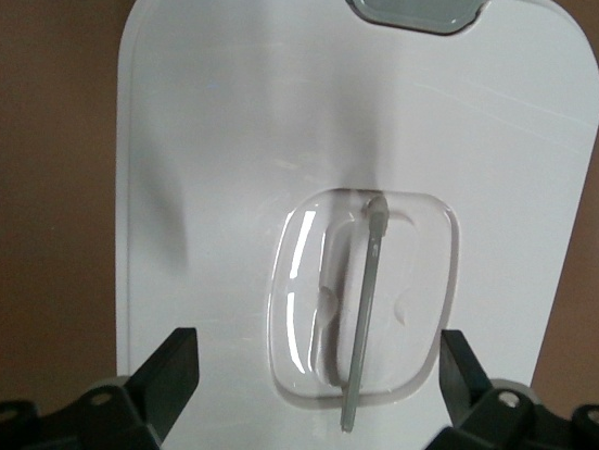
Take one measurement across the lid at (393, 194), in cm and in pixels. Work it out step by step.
Actual size ≈ 23.3 cm
Endpoints: (118, 190), (579, 197)
Size in pixels = √((579 − 118)² + (197 − 190)²) = 461 px
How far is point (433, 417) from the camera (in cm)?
25.1
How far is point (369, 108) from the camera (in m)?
0.191
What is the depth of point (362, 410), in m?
0.237
